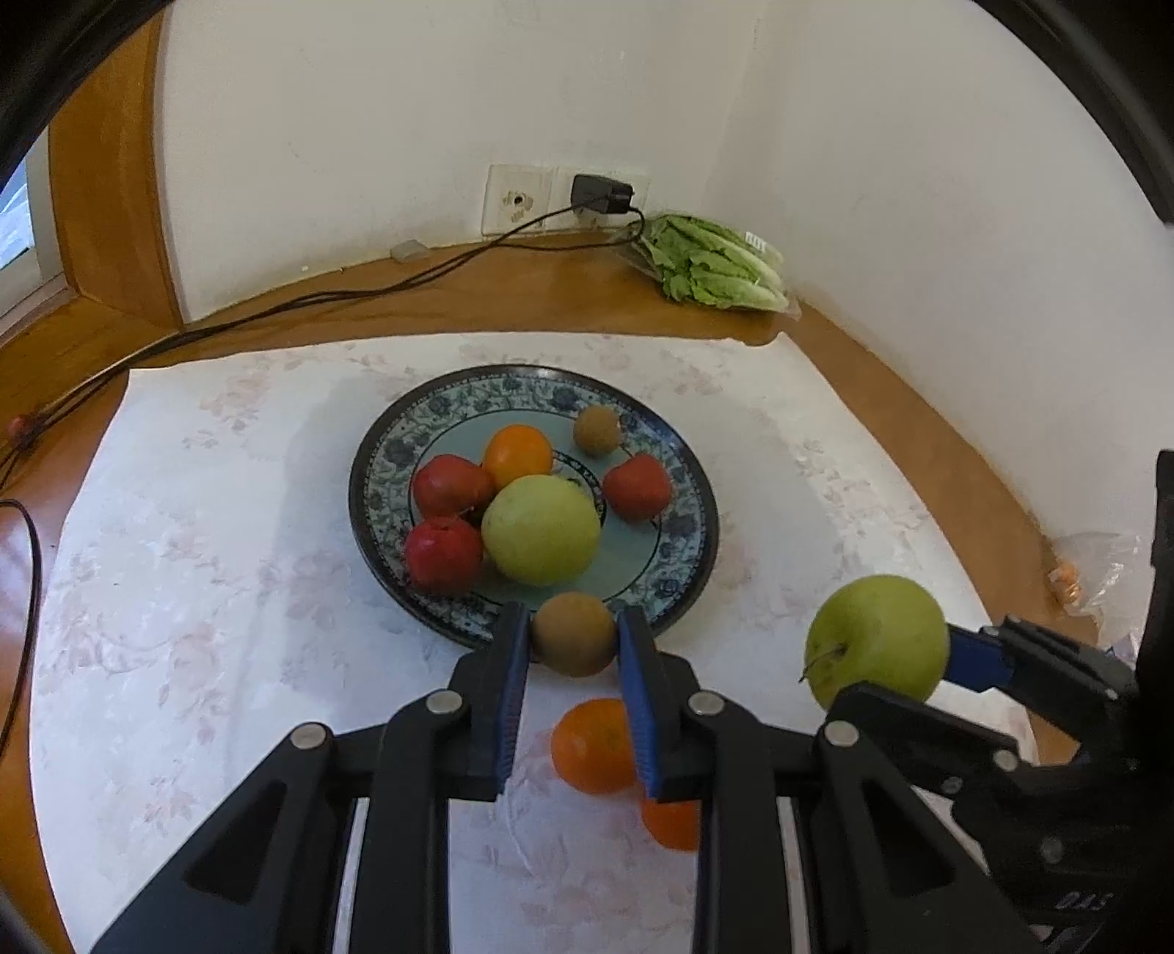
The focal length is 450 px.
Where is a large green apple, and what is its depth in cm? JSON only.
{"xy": [878, 630], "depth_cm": 8.9}
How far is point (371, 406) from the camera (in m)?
0.246
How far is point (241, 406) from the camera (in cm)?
22.3
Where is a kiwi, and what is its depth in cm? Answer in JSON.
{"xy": [572, 630], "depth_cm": 11.1}
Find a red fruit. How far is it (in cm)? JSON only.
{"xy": [637, 488], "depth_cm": 20.6}
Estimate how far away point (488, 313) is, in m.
0.344
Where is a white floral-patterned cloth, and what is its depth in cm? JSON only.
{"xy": [218, 610], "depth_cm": 14.8}
